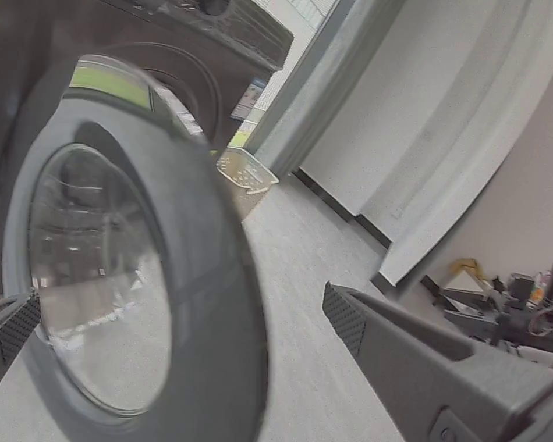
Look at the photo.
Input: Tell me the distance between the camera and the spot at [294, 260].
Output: 1.69 meters
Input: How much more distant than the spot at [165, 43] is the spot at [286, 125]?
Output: 1.87 meters
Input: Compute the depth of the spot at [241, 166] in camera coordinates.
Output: 1.42 meters
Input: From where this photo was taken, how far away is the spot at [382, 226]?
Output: 3.00 meters
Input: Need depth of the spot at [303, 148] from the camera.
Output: 2.66 meters
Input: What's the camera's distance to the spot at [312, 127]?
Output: 2.47 meters
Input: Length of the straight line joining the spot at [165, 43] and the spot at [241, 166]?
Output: 1.04 meters
